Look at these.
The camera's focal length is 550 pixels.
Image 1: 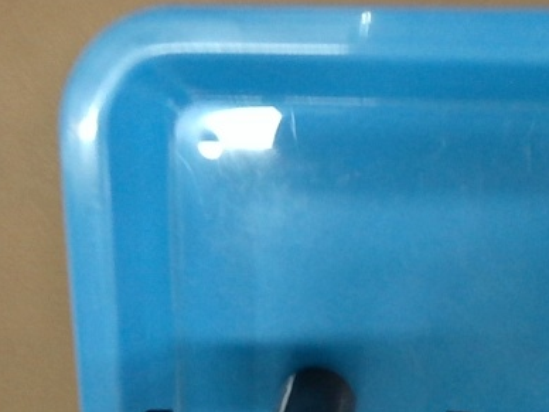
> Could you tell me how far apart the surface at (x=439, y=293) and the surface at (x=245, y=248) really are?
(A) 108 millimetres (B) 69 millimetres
B
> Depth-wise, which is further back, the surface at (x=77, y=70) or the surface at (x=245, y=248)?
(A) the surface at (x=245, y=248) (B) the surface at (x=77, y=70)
A
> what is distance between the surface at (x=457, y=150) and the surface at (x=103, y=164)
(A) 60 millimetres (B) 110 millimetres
B
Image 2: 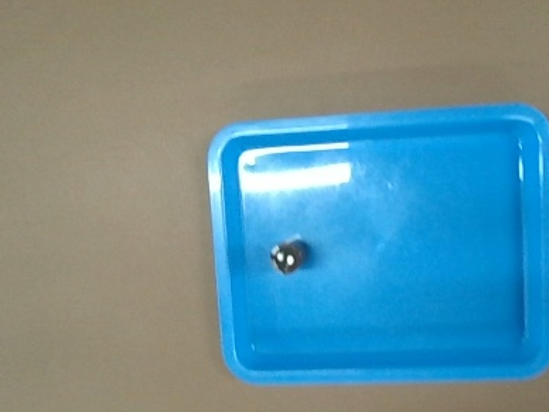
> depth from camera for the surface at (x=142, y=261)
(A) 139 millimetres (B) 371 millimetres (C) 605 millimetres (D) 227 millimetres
C
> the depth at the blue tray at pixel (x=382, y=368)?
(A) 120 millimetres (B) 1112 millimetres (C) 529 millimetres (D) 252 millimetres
C
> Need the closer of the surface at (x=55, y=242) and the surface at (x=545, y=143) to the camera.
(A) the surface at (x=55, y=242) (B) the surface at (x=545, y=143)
B
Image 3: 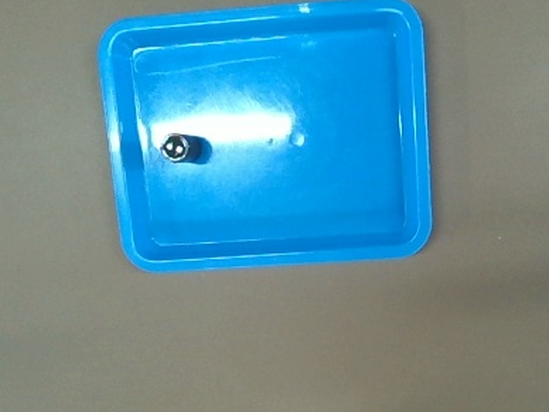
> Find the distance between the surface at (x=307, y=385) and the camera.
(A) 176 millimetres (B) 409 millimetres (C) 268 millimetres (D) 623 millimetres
D
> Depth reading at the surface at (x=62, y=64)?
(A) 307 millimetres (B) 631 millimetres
B
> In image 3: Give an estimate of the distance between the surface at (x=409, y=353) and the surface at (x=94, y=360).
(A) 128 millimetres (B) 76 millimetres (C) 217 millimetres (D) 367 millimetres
D
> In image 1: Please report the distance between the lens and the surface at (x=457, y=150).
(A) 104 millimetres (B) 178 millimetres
B
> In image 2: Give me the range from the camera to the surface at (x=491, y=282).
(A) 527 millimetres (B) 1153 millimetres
A
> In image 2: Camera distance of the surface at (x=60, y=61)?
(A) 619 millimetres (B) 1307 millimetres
A
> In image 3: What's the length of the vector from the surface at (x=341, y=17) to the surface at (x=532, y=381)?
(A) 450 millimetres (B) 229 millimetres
A
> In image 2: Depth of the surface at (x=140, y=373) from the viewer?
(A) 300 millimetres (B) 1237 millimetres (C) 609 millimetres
C
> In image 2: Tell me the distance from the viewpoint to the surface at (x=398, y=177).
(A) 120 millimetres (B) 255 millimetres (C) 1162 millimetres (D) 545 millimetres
D
